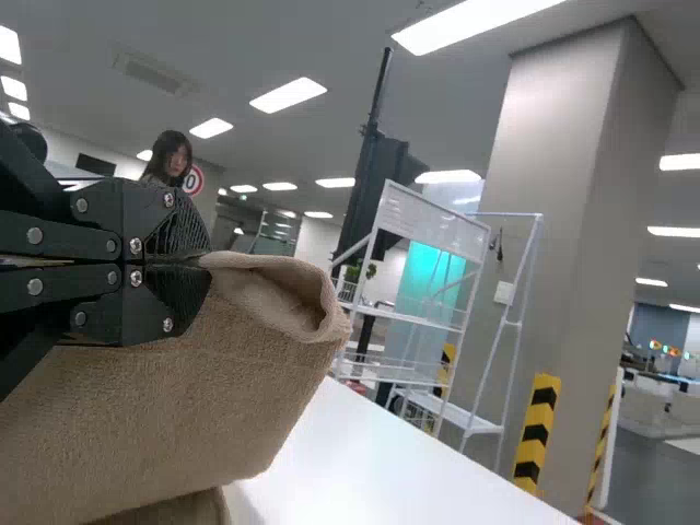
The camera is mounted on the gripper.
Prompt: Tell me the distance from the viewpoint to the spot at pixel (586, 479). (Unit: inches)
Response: around 97.8 inches

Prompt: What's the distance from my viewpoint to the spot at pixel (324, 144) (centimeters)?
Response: around 569.1 centimeters

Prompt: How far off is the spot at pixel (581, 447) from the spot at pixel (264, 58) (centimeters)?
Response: around 379.6 centimeters

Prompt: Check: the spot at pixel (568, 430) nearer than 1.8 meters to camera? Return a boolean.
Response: false

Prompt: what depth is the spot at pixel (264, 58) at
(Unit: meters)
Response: around 3.803 meters

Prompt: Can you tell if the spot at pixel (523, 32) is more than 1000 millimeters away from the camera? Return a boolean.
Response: true

